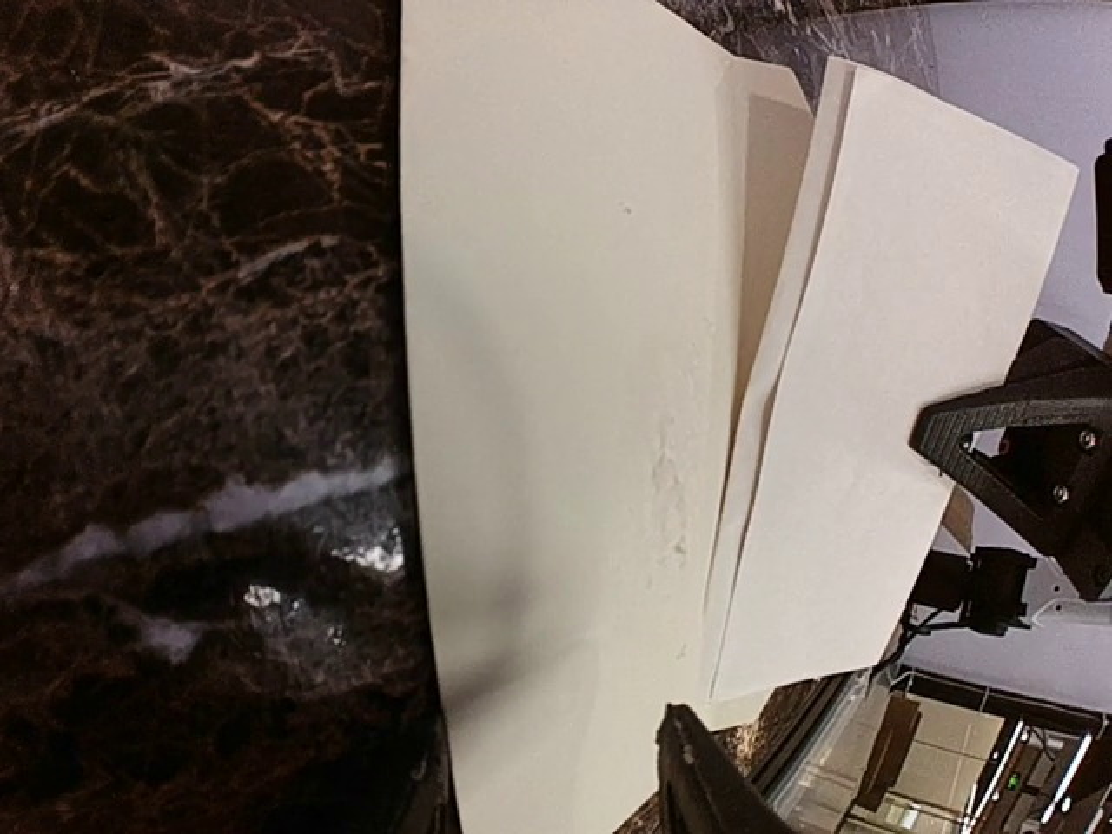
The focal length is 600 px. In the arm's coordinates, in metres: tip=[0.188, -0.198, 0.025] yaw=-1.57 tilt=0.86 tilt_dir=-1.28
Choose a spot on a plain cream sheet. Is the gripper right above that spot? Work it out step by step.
Plain cream sheet: at (944, 218)
Where the gripper would land: (492, 699)
Offset right in the picture ≈ 0.111 m
Offset up in the picture ≈ 0.096 m
Picture right, in the arm's axes = (cos(yaw), sin(yaw)) = (cos(-1.57), sin(-1.57)) = (0.001, -1.000)
Picture up, in the arm's axes = (-sin(yaw), cos(yaw)) = (1.000, 0.001)
Move = offset right · picture right + offset up · picture up = 0.111 · (0.001, -1.000) + 0.096 · (1.000, 0.001) = (0.096, -0.111) m
Target = tip + move = (0.188, -0.198) + (0.096, -0.111) = (0.284, -0.309) m
Distance to move = √(0.096² + (-0.111)²) = 0.147 m
Lined up (within 0.02 m)? 0.147 ≥ 0.02, so no
